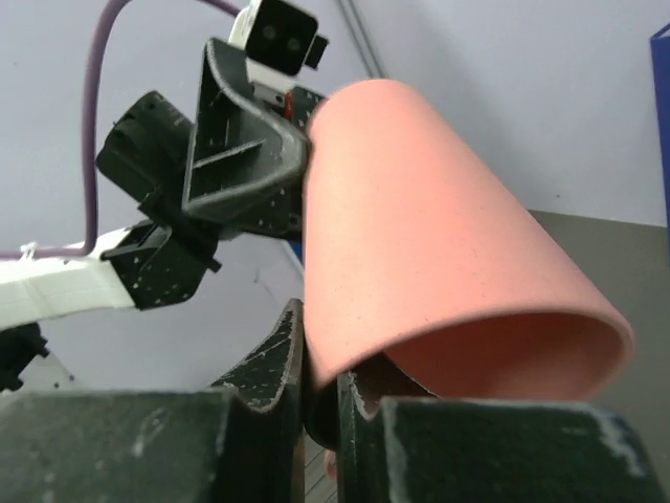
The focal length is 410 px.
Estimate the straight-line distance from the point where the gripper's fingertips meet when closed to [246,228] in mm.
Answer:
98

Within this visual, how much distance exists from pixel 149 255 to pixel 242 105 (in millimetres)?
172

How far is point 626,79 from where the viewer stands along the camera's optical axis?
1.780ft

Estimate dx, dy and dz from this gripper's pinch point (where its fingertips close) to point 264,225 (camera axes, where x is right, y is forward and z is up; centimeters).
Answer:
(-3.6, 8.0, 3.6)

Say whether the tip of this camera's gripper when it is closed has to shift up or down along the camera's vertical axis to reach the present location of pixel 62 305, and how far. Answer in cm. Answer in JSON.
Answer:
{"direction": "down", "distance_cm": 2.3}

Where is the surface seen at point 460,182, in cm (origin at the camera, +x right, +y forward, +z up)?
(3.5, 11.5, 2.0)

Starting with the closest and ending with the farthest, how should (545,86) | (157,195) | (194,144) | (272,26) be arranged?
(194,144) → (272,26) → (157,195) → (545,86)

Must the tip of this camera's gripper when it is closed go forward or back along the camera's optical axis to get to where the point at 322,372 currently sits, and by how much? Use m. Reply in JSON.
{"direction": "back", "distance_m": 0.059}

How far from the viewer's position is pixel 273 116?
18.0 centimetres

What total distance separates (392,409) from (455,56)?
2.680ft

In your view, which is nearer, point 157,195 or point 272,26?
point 272,26

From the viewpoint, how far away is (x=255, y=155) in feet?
0.613

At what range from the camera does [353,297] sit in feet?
0.318

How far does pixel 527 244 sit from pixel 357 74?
88.2 centimetres

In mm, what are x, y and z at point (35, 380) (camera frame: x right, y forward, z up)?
(-316, 427, -133)

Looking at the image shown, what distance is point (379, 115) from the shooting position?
0.516 ft

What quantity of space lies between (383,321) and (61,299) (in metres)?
0.357

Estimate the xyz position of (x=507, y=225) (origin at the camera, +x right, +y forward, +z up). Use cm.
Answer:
(4.2, 10.0, 0.7)

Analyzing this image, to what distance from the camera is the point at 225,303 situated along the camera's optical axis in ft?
2.818

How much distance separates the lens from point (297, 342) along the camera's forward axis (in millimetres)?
104

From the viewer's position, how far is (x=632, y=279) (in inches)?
22.62

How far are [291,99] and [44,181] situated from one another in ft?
1.888

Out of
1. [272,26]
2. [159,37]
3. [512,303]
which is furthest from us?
[159,37]

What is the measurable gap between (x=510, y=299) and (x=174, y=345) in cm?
84.4

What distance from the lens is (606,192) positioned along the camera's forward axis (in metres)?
0.668

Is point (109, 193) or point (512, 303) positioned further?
point (109, 193)

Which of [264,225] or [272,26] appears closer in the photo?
[264,225]
